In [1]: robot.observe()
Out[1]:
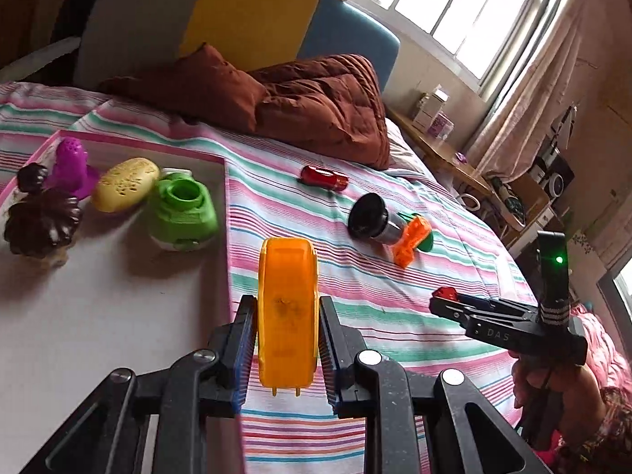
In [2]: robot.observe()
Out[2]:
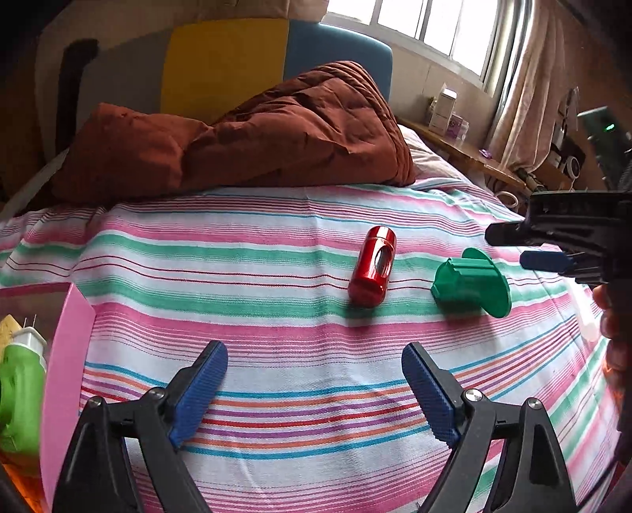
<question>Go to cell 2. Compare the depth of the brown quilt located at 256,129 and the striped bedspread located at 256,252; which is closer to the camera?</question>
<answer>the striped bedspread</answer>
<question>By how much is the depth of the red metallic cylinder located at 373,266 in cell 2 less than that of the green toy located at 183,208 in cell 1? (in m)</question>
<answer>0.032m</answer>
